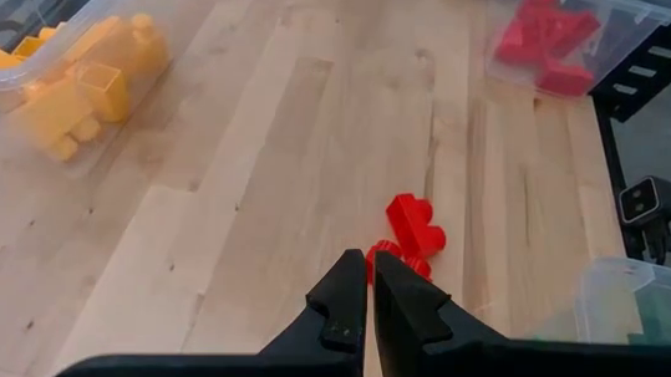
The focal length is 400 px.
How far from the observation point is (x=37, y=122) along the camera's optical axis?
346 millimetres

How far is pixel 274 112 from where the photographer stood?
0.489 m

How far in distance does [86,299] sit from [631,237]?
0.565 meters

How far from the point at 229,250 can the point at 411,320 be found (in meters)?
0.336

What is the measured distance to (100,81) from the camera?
39.1cm

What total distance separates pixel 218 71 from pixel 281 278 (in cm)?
28.9

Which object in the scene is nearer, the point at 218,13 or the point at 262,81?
the point at 262,81

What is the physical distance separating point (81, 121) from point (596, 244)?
1.853 ft

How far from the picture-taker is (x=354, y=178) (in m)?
0.452

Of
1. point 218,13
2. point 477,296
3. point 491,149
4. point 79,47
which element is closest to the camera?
point 79,47

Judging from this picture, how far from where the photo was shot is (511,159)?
0.508 meters

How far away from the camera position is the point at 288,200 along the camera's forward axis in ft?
1.388

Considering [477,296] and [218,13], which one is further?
[218,13]

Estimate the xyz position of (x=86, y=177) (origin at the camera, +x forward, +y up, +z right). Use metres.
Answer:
(0.399, 0.011, -0.255)

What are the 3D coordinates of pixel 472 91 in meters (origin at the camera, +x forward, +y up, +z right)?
(0.570, 0.134, 0.188)

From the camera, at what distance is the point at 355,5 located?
64.2 cm

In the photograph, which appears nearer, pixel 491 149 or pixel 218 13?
pixel 491 149

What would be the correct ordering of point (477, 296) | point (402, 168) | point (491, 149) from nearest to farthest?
1. point (477, 296)
2. point (402, 168)
3. point (491, 149)

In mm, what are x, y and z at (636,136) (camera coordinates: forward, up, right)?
(580, 72, 420)

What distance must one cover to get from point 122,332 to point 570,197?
500 millimetres

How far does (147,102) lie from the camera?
18.41 inches

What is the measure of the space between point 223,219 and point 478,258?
0.265m

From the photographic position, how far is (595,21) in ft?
1.626
